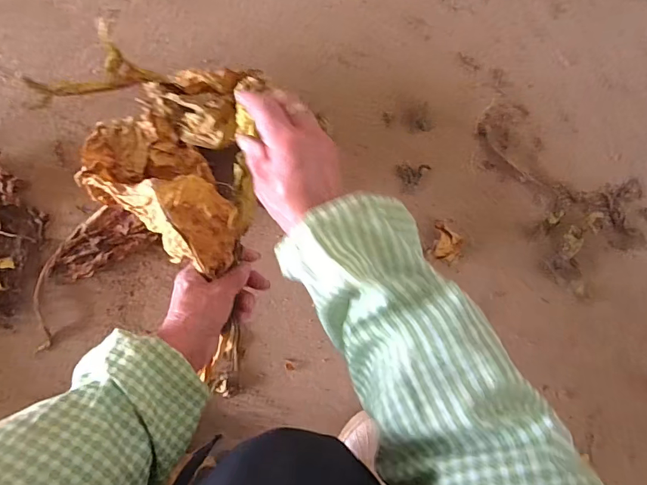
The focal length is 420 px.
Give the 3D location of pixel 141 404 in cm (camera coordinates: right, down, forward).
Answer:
(-13.1, 11.7, 30.7)

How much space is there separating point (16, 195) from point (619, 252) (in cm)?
72.2

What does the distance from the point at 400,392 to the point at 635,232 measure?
1.519 feet

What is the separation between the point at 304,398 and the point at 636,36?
23.93 inches

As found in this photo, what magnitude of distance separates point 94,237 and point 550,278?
54.4 centimetres

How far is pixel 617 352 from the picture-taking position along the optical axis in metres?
0.56

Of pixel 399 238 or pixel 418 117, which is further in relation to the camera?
pixel 418 117

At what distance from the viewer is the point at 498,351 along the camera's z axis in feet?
0.86

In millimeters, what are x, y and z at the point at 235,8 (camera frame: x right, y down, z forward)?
(-97, -261, 472)

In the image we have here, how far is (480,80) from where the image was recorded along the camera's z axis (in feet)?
1.64

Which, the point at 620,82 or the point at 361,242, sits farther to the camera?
the point at 620,82

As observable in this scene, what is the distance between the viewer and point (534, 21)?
19.59 inches

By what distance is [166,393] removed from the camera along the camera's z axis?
12.72 inches

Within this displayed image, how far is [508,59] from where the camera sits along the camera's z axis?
499 mm

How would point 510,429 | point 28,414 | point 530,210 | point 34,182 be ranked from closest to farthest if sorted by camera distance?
point 510,429 < point 28,414 < point 34,182 < point 530,210

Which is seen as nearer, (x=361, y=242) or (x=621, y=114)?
(x=361, y=242)

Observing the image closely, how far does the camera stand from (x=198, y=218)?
0.39 meters

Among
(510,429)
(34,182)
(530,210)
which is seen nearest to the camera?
(510,429)

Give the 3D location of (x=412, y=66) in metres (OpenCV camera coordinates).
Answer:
(0.103, -0.204, 0.486)

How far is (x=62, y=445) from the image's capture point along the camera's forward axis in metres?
0.27

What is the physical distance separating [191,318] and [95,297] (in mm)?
203

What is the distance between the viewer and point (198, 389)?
1.093 feet

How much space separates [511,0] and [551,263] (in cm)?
32.0
